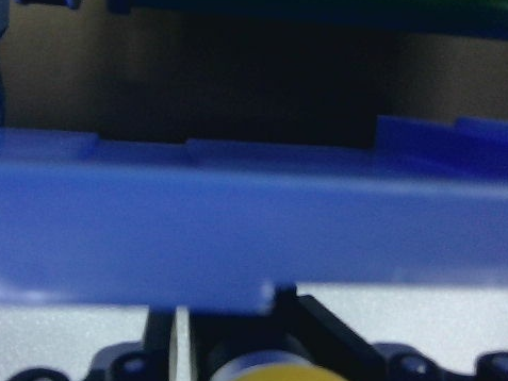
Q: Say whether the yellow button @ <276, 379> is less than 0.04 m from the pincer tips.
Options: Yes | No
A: No
